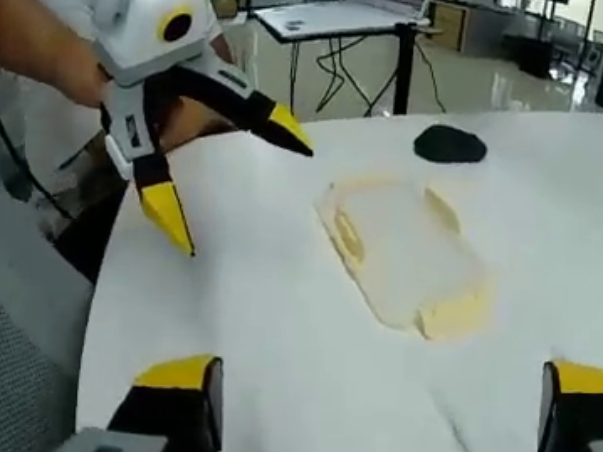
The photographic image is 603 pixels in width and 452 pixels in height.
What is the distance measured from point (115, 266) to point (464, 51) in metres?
4.338

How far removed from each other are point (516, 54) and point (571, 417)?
4.599m

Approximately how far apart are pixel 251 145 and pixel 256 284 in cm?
24.9

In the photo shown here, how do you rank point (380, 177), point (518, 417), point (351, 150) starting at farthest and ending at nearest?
1. point (351, 150)
2. point (380, 177)
3. point (518, 417)

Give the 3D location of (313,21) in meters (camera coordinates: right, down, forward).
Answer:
(0.007, -0.357, 0.549)

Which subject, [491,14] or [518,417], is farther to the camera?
[491,14]

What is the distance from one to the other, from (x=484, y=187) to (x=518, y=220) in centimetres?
6.9

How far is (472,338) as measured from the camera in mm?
234

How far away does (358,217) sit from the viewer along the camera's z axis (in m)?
0.351

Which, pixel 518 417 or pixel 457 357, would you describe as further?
pixel 457 357

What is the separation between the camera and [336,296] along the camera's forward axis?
0.912 feet

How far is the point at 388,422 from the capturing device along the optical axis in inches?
7.69

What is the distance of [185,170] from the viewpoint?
0.438m

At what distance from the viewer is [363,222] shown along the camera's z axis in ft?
1.131

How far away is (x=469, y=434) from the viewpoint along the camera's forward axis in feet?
0.586

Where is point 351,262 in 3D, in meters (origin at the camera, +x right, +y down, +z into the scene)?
(0.042, 0.031, 0.295)

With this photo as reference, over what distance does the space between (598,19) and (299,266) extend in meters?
4.778

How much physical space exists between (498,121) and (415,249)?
387mm

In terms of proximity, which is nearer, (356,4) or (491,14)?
(356,4)

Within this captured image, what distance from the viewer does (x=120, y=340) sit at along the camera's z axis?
0.250 m

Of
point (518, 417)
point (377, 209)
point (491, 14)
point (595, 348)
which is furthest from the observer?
point (491, 14)

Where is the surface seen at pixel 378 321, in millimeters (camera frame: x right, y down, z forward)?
(56, 73, 257)

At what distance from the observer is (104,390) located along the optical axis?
0.215 metres
